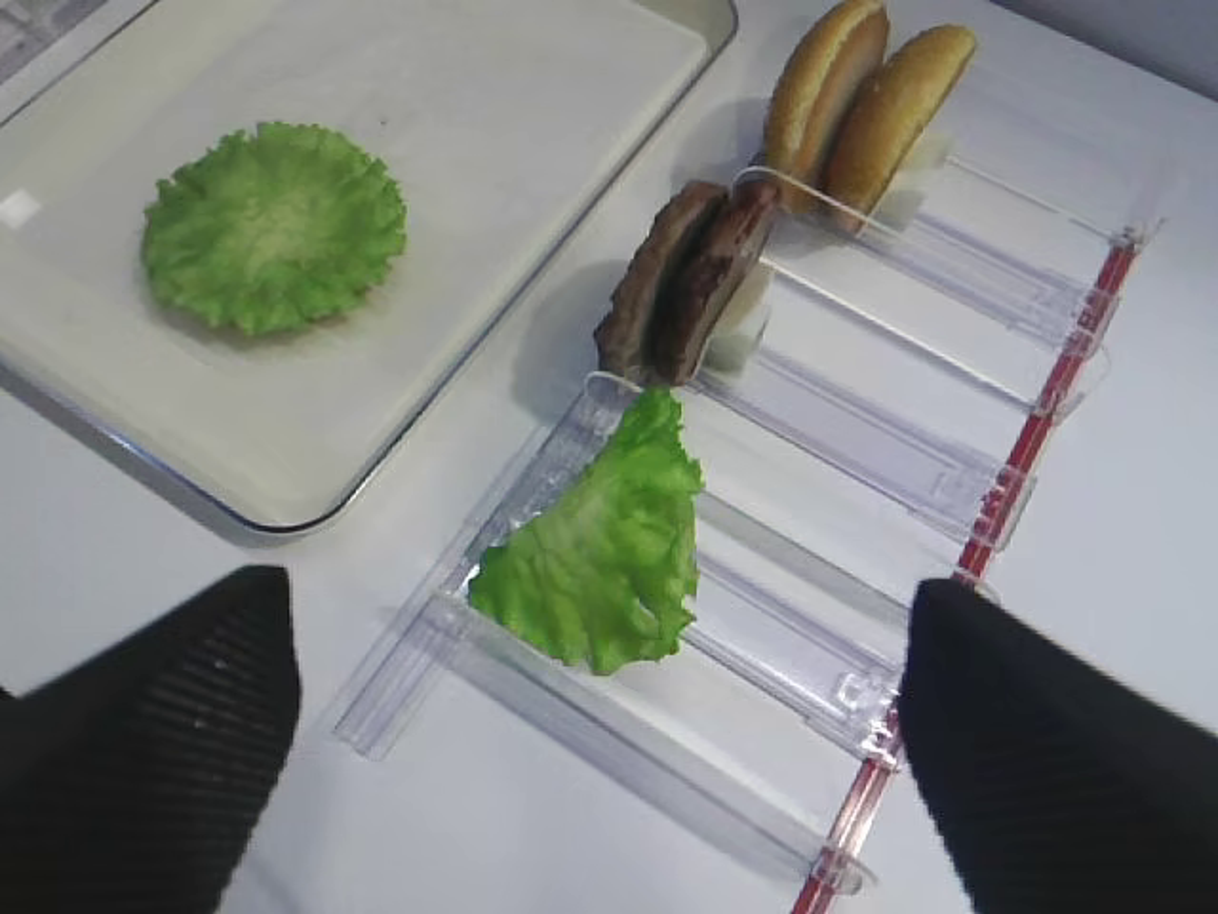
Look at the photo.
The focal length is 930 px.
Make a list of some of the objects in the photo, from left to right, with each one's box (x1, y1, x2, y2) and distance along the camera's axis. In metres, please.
white tray: [0, 0, 735, 531], 0.475 m
green lettuce leaf: [141, 122, 405, 335], 0.420 m
green lettuce leaf: [468, 388, 704, 674], 0.320 m
brown burger patty: [594, 181, 729, 381], 0.343 m
brown burger patty: [649, 181, 780, 387], 0.340 m

